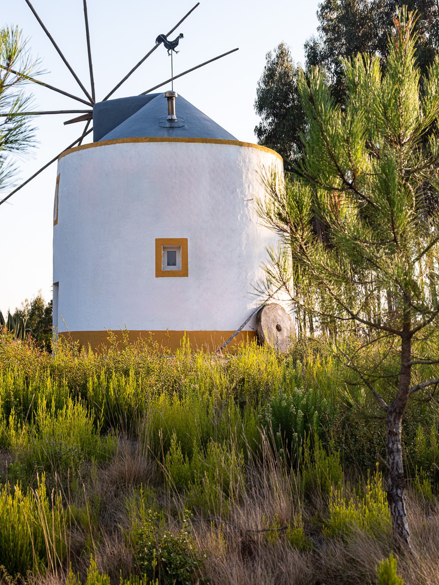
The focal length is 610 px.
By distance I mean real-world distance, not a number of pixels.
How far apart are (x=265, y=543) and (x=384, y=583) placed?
3.70 ft

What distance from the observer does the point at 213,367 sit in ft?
25.3

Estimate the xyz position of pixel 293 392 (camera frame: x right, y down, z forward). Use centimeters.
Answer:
(72, 97, 599)

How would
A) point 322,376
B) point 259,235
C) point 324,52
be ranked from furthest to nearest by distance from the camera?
point 324,52 → point 259,235 → point 322,376

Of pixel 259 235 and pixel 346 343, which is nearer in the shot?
pixel 346 343

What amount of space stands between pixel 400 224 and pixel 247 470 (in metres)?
2.65

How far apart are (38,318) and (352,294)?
17.9 metres

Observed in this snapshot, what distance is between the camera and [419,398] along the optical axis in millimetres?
4152

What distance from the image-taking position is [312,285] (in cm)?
384

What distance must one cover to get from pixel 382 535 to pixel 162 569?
53.5 inches

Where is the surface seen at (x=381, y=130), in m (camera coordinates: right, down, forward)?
(0.96, -0.95, 3.60)

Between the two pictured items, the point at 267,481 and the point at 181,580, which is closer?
the point at 181,580

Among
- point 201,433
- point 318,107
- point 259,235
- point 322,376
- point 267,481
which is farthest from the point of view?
point 259,235

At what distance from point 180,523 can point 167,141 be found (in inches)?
383

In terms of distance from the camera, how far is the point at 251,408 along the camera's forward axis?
6.19 m

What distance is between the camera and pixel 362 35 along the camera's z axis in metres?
21.1

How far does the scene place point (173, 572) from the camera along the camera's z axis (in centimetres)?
348

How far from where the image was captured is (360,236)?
3.44 m

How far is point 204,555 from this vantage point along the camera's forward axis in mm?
3636

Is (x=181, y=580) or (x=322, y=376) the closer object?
(x=181, y=580)

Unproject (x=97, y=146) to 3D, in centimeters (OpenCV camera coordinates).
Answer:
(-262, -312, 1295)

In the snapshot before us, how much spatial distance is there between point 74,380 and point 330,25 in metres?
19.0

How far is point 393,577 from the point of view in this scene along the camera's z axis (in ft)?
9.32
